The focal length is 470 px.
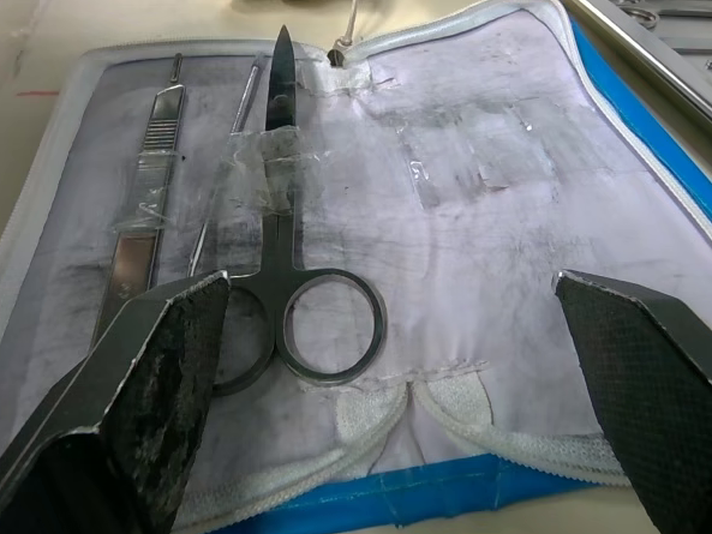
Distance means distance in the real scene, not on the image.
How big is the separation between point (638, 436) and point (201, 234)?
0.312 ft

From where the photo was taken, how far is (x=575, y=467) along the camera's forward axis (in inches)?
2.98

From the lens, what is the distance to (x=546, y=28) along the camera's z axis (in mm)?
162

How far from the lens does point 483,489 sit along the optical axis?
7.7cm

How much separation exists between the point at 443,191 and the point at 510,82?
58 mm

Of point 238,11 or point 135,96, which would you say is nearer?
point 135,96

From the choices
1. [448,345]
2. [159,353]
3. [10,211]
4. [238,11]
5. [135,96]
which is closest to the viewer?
[159,353]

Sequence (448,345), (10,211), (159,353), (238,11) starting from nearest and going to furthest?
(159,353) → (448,345) → (10,211) → (238,11)

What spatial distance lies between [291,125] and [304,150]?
0.01 m

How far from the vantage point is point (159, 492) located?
0.214 ft

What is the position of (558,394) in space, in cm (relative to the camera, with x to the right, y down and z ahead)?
(3.6, 2.2, 8.3)

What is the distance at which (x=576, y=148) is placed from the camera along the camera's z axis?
0.417ft

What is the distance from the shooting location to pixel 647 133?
0.13 m

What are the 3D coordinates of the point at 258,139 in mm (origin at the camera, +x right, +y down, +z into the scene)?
(-26, -35, 125)

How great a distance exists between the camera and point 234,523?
7.3cm

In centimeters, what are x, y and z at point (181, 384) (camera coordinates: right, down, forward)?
(-2.8, 1.9, 7.5)

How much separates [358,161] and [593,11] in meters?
0.13

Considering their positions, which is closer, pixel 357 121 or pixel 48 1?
pixel 357 121

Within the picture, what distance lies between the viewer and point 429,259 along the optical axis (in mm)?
104

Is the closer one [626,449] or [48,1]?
[626,449]

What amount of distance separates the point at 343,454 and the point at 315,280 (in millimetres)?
37

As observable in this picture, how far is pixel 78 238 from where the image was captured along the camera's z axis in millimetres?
104
